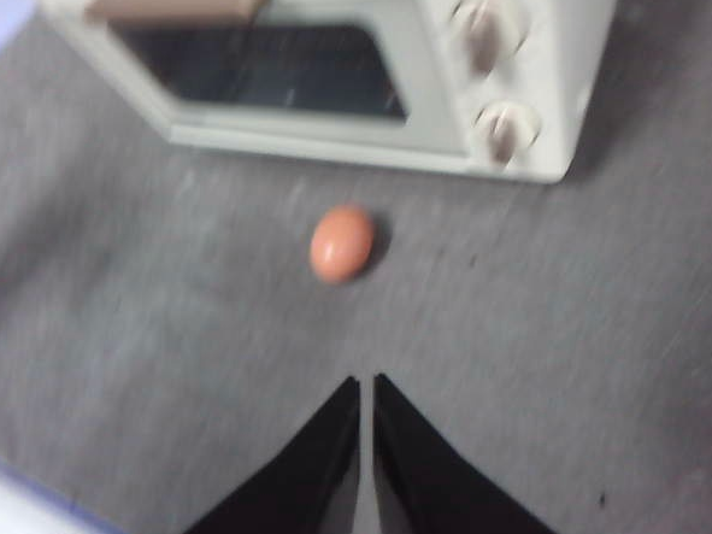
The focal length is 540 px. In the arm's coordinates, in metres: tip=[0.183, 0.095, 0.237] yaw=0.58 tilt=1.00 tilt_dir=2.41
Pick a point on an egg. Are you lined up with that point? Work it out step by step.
Egg: pixel (341, 242)
Where the gripper would land if lowered straight down: (509, 524)
Offset right in the picture ≈ -0.084 m
Offset up in the picture ≈ 0.175 m
Picture right, in the arm's axes = (cos(yaw), sin(yaw)) = (cos(0.58), sin(0.58)) = (0.836, 0.548)
Picture up, in the arm's axes = (-sin(yaw), cos(yaw)) = (-0.548, 0.836)
Move = offset right * picture right + offset up * picture up = -0.084 * (0.836, 0.548) + 0.175 * (-0.548, 0.836) = (-0.166, 0.100) m
Target = tip + move = (0.183, 0.095) + (-0.166, 0.100) = (0.017, 0.195) m
Length of the move = sqrt((-0.166)^2 + 0.100^2) = 0.194 m
Lined up (within 0.02 m)? 0.194 >= 0.02, so no
